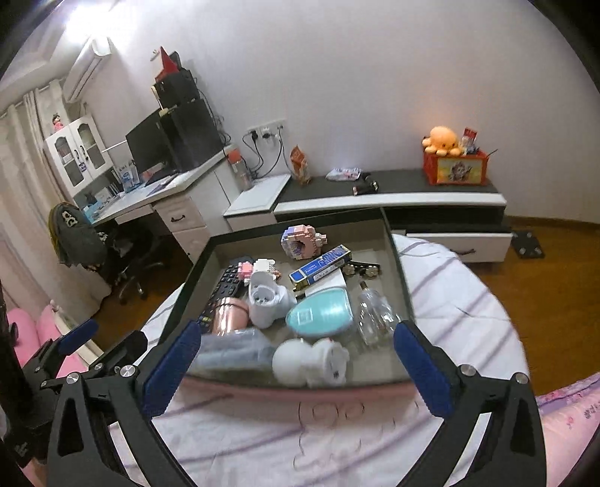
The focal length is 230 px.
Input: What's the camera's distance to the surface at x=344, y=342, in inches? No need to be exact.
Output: 9 inches or so.
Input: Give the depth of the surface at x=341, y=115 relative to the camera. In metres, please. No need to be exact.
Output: Depth: 1.05 metres.
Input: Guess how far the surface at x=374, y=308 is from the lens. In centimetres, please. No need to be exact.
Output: Looks like 24 centimetres.
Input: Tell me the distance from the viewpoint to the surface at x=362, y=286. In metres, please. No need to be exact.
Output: 0.28 metres or so.
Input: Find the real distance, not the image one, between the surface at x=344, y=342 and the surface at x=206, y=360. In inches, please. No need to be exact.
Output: approx 6 inches
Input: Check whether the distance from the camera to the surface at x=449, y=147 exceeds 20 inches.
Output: yes
